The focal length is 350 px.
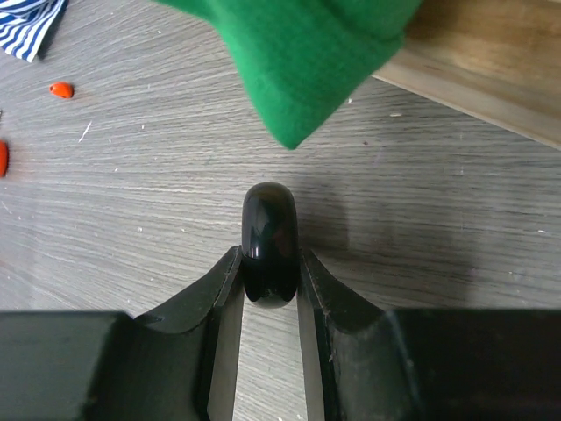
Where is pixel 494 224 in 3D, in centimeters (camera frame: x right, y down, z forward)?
(7.4, 0.4, 11.5)

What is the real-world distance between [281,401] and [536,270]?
0.121 m

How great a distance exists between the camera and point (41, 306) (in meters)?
0.328

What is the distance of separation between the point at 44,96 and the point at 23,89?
2.29 inches

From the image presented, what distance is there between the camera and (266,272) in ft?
0.387

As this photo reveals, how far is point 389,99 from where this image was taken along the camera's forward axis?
0.447 ft

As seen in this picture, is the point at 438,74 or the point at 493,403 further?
the point at 438,74

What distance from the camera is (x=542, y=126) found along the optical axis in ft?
0.300

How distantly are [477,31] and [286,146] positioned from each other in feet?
0.159

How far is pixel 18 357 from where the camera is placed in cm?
3.1

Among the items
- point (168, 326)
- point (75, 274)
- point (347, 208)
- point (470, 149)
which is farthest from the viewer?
point (75, 274)

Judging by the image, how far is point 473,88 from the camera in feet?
0.294

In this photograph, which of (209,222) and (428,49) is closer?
(428,49)

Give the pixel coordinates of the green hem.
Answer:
[307,61]

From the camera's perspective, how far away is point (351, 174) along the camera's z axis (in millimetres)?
145

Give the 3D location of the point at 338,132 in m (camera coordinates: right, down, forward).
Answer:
(0.027, -0.035, 0.149)

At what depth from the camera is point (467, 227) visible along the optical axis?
120 millimetres

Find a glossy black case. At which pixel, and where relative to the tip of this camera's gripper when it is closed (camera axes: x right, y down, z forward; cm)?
(268,219), offset (0.0, -1.6, -2.9)

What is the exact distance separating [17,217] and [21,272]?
0.060m
